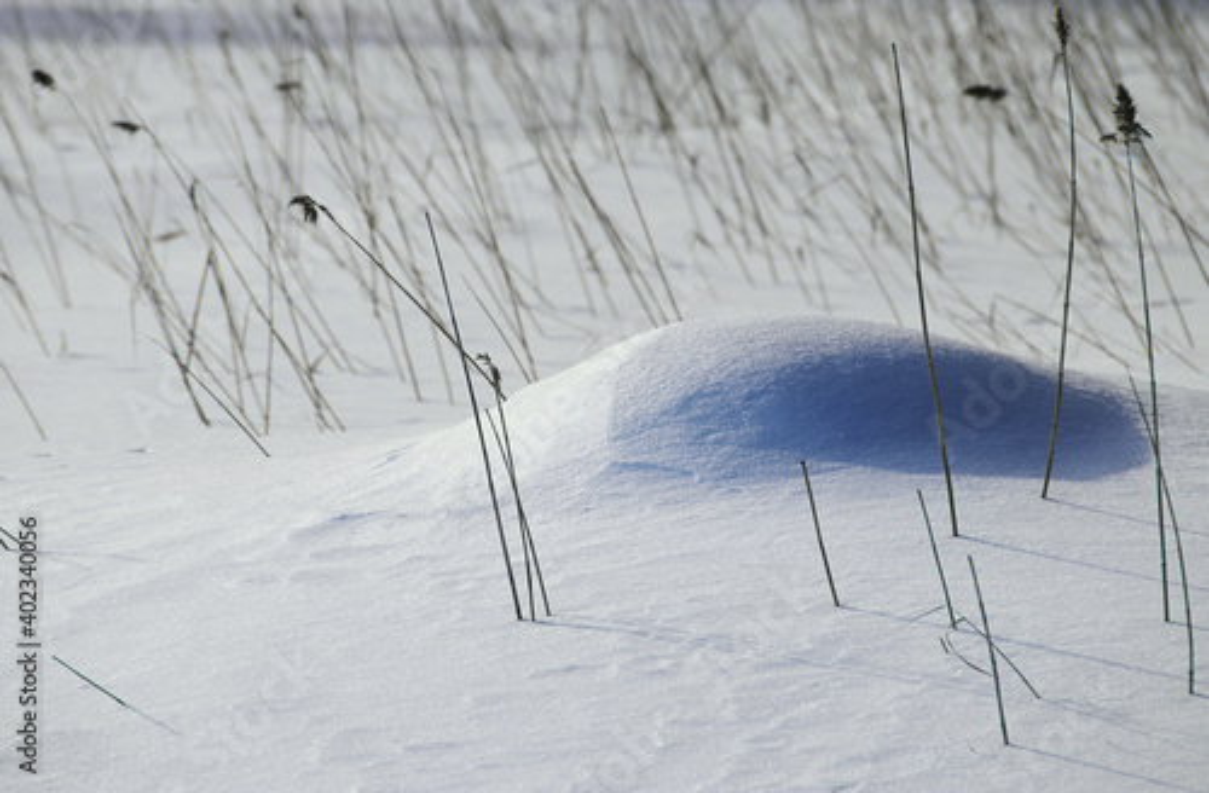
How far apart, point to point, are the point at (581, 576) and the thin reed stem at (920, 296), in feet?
The straight-line distance between the point at (581, 576) and the thin reed stem at (920, 296) is 2.9 ft.
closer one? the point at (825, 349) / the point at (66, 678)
When the point at (825, 349) and the point at (66, 678) are compared by distance to the camera, the closer is the point at (66, 678).
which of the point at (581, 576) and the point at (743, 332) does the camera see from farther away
Comparing the point at (581, 576) with the point at (743, 332), the object at greater depth is the point at (743, 332).
